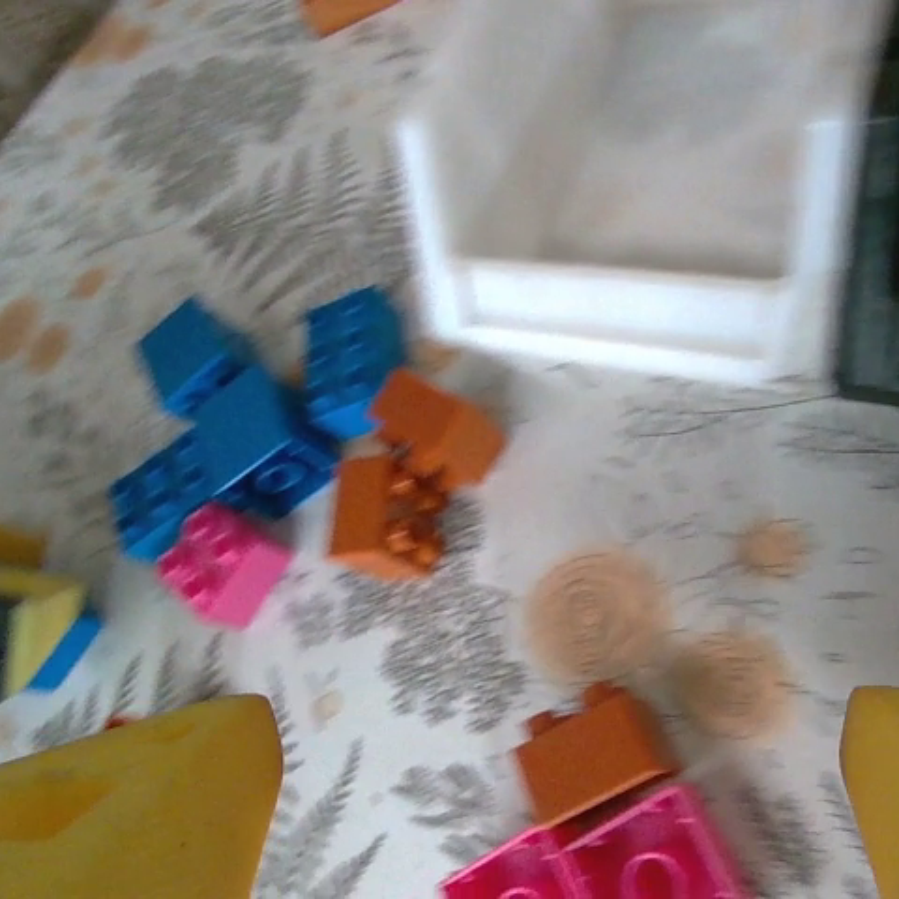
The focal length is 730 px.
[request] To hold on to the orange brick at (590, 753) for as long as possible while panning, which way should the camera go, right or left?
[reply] right
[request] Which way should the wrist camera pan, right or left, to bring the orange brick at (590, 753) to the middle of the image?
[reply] right
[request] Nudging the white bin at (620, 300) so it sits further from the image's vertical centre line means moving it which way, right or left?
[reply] right
